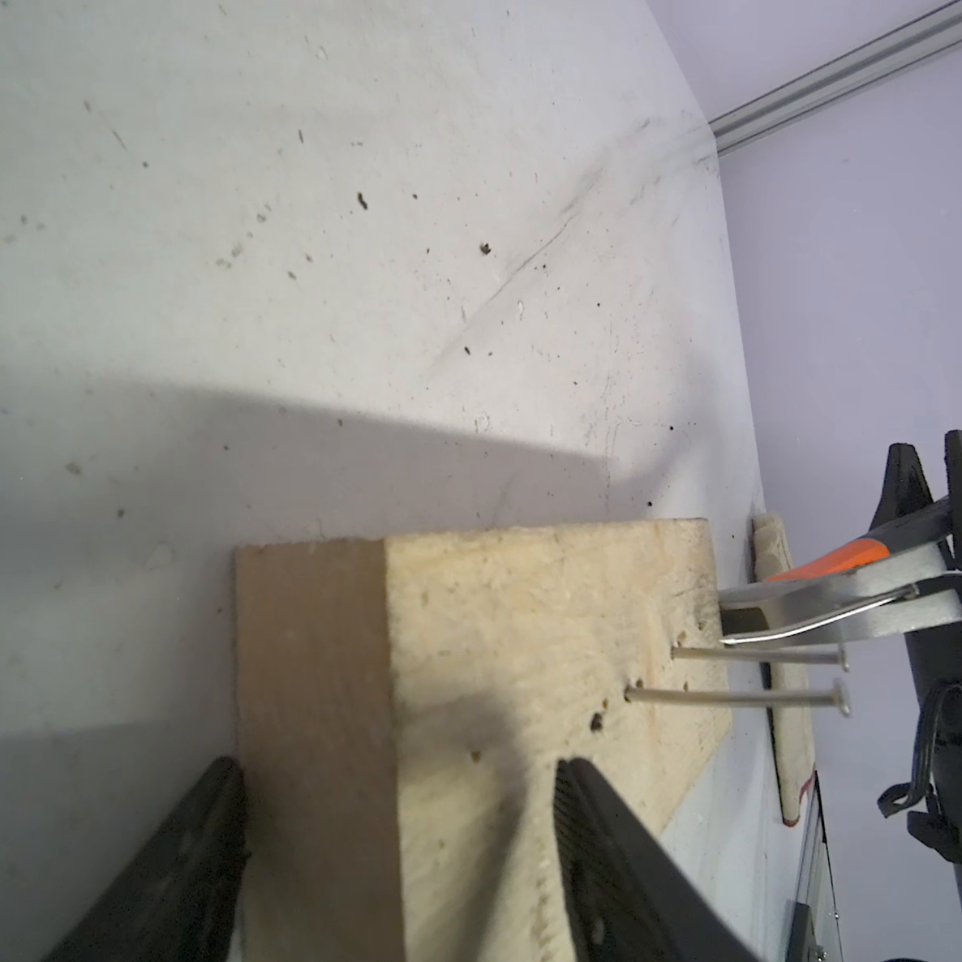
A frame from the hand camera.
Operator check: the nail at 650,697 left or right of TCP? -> right
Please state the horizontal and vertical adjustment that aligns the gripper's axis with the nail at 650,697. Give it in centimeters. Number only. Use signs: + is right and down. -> 6.4, 2.5
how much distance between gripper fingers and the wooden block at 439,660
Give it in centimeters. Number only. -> 2.7
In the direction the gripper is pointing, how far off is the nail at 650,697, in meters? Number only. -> 0.042
